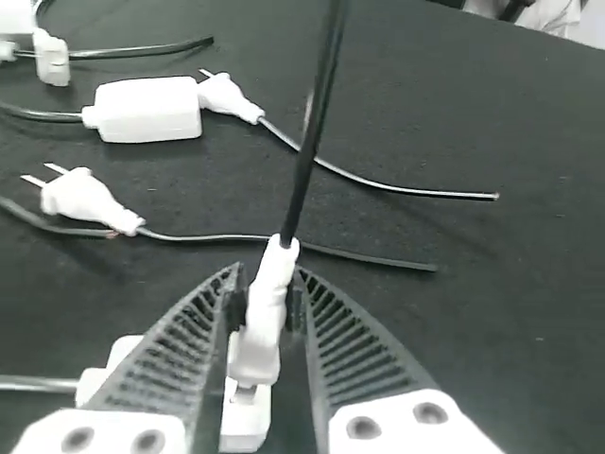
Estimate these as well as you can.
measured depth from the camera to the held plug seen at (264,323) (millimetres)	123
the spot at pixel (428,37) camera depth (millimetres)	291
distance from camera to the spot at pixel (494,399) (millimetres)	150
